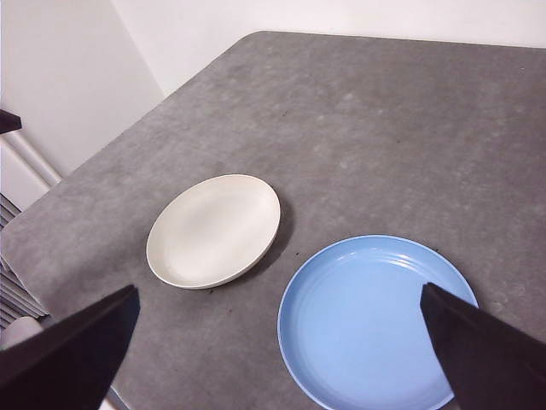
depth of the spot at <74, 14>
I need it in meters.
1.228 m.
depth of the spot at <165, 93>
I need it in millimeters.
1553 mm.
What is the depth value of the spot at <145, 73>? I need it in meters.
1.477 m.
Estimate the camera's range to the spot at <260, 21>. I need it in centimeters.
100.1 cm.
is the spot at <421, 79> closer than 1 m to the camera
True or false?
True.
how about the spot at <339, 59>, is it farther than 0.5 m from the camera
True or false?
True.
